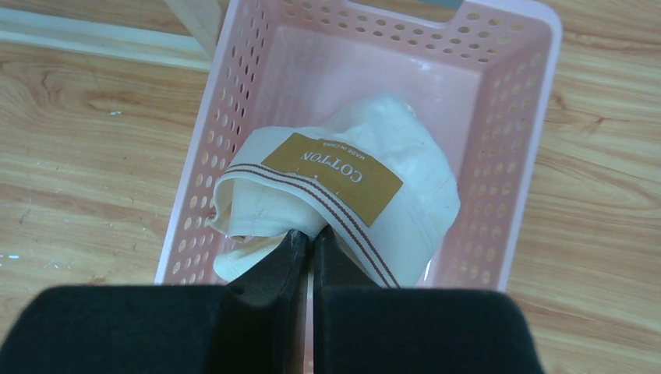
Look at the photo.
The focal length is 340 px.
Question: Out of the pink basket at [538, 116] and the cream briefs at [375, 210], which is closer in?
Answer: cream briefs

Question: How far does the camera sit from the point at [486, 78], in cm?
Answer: 28

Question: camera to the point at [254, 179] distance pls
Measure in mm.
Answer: 137

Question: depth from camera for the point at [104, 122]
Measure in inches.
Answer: 12

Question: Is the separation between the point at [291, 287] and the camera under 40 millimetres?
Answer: nope

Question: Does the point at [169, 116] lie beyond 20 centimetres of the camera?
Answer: yep

